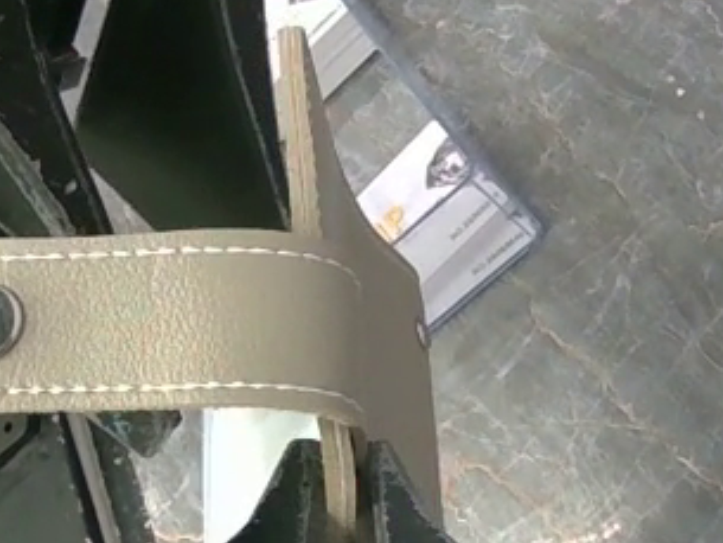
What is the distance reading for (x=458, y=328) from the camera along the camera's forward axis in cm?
40.7

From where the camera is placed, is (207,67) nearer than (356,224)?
No

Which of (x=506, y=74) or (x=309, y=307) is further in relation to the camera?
(x=506, y=74)

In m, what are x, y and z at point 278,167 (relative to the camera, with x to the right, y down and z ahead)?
(-0.017, -0.021, 0.215)

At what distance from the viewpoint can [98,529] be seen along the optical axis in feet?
1.562

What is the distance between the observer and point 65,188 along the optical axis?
172mm

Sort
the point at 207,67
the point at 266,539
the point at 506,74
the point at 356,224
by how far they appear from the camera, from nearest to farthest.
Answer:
the point at 266,539 < the point at 356,224 < the point at 207,67 < the point at 506,74

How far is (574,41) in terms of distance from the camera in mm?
424

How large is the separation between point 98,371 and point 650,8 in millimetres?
344

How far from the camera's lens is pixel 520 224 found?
0.399 meters

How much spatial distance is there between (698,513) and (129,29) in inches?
9.25

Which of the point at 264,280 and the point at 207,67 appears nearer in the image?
the point at 264,280

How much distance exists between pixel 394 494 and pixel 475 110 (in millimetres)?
342

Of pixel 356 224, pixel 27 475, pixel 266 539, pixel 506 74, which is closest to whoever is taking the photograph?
pixel 266 539

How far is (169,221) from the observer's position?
23.2 cm

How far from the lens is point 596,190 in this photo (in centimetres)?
39.4

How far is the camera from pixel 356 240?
14.9cm

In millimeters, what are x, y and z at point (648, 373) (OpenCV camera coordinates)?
(101, 36, 358)

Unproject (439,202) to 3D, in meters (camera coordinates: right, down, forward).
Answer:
(0.031, -0.027, 0.413)

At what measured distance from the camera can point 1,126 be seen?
0.541 feet

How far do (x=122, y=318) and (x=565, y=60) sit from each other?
337mm

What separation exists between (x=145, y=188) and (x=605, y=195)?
0.699 feet

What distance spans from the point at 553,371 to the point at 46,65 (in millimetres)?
250
